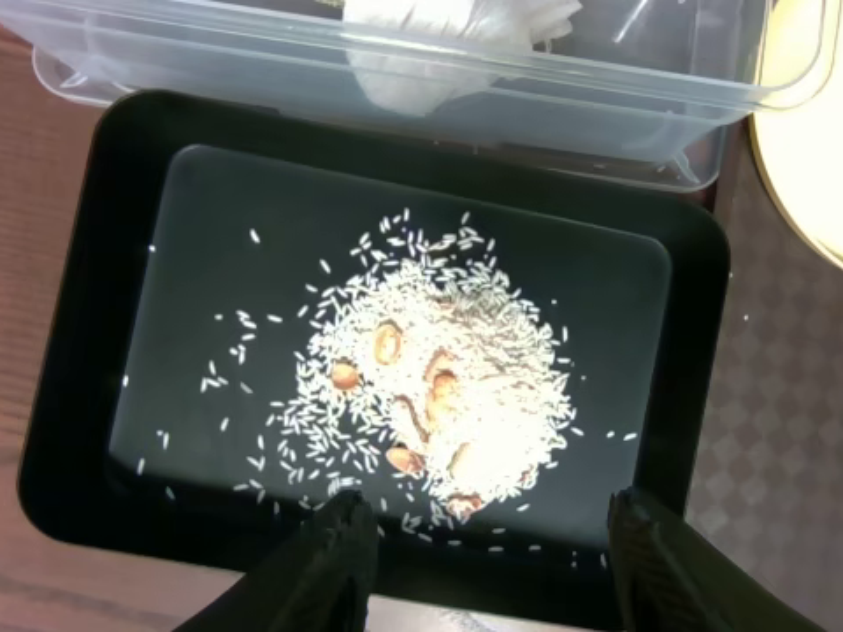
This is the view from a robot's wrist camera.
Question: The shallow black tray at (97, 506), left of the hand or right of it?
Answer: left

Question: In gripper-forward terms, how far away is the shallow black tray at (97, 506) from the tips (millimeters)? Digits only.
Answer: 117

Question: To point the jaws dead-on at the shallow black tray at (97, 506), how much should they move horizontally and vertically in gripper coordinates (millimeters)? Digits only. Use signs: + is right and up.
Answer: (-172, -114)

